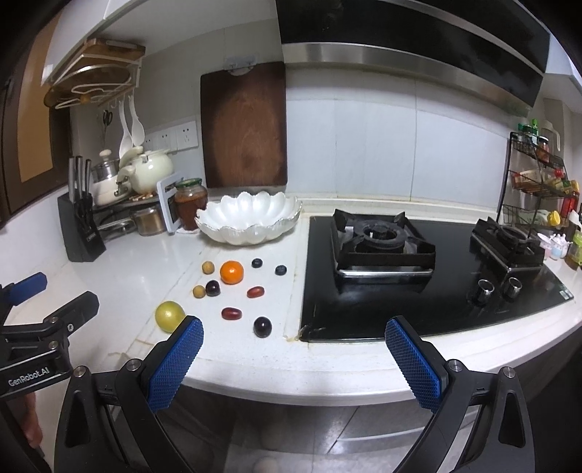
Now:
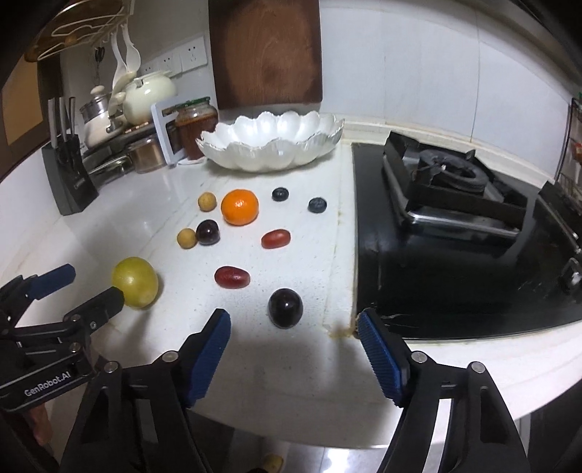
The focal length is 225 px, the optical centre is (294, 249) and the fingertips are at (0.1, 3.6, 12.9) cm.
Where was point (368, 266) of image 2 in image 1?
[308, 305]
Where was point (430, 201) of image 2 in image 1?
[353, 262]
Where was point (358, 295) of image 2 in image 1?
[302, 320]
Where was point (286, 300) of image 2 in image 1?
[262, 322]
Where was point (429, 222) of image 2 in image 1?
[360, 275]
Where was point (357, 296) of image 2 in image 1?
[301, 321]
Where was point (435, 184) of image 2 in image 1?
[357, 250]
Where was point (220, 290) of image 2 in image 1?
[225, 321]
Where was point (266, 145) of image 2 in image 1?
[247, 229]
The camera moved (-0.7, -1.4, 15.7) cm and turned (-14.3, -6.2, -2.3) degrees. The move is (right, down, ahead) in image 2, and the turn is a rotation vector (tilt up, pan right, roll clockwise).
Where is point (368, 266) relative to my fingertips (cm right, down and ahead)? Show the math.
Same point in image 1: (308, 305)
Lens distortion: too large to triangulate
Depth ≈ 19.2 cm
Right of the camera ≈ 6.6 cm
Down from the camera ≈ 1.5 cm
From the fingertips = (right, down, depth) - fingertips = (6.6, 1.5, 19.2) - (0.1, 3.6, 12.9) = (6.5, -2.1, 6.3) cm
Between the fingers? no
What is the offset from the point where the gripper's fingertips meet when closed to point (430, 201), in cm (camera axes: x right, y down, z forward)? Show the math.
Same point in image 1: (353, 262)
Lens distortion: too large to triangulate
Depth ≈ 21.5 cm
Right of the camera ≈ 15.4 cm
Down from the camera ≈ -5.5 cm
From the fingertips = (right, down, depth) - fingertips = (15.4, -5.5, 21.5) - (0.1, 3.6, 12.9) = (15.3, -9.1, 8.6) cm
Between the fingers? no
